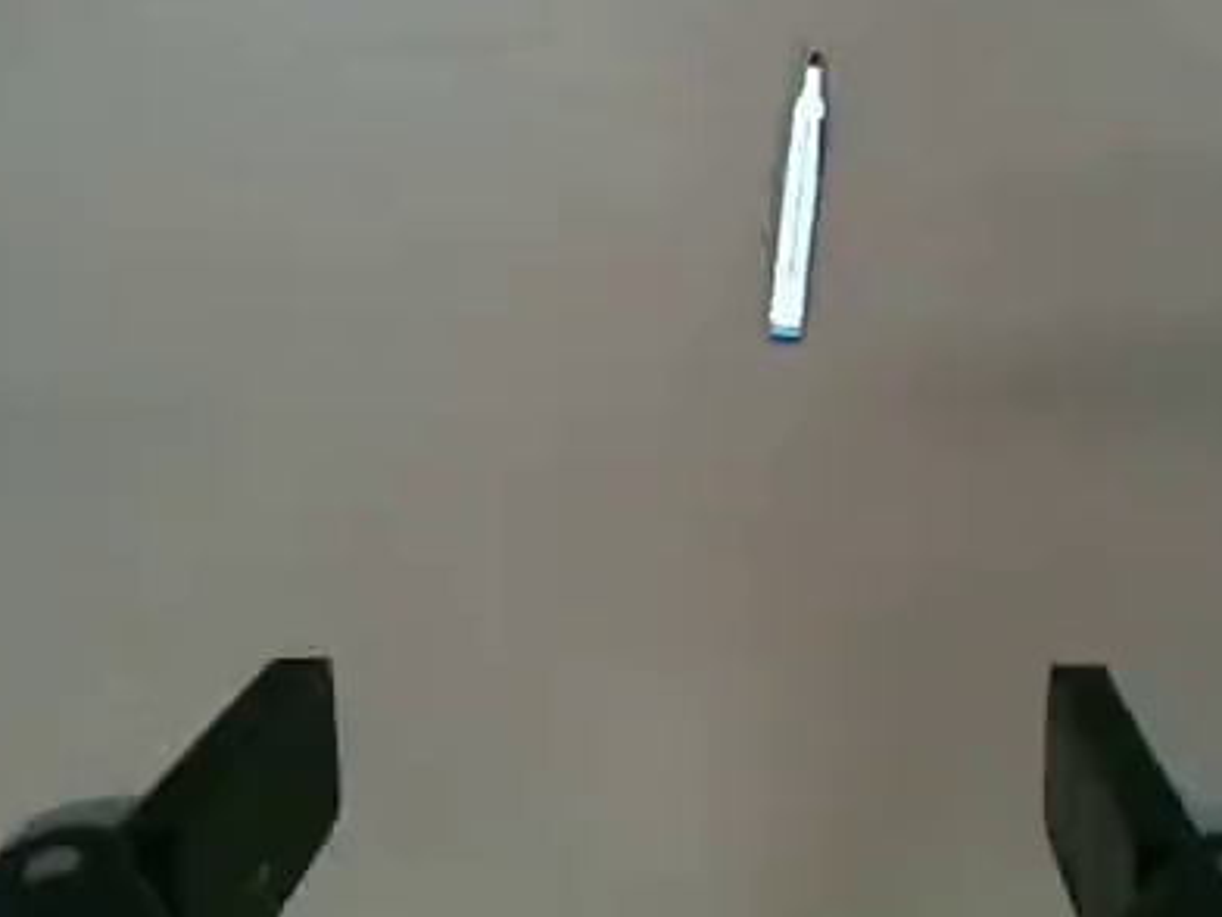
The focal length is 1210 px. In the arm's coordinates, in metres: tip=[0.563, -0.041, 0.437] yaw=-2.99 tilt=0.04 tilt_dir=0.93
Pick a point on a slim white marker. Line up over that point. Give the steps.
Slim white marker: at (808, 113)
Going straight down, the gripper lands at: (784, 257)
Gap right in the image ≈ 0.011 m
Gap up in the image ≈ 0.068 m
Image right, in the arm's axes = (cos(yaw), sin(yaw)) = (cos(-2.99), sin(-2.99)) = (-0.989, -0.151)
Image up, in the arm's axes = (-sin(yaw), cos(yaw)) = (0.151, -0.989)
Move = gap right × image right + gap up × image up = 0.011 × (-0.989, -0.151) + 0.068 × (0.151, -0.989) = (-0.001, -0.069) m
Target = tip + move = (0.563, -0.041) + (-0.001, -0.069) = (0.562, -0.110) m
Length of the move = √((-0.001)² + (-0.069)²) = 0.069 m
Lined up to begin with (within 0.02 m)? 0.069 ≥ 0.02, so no
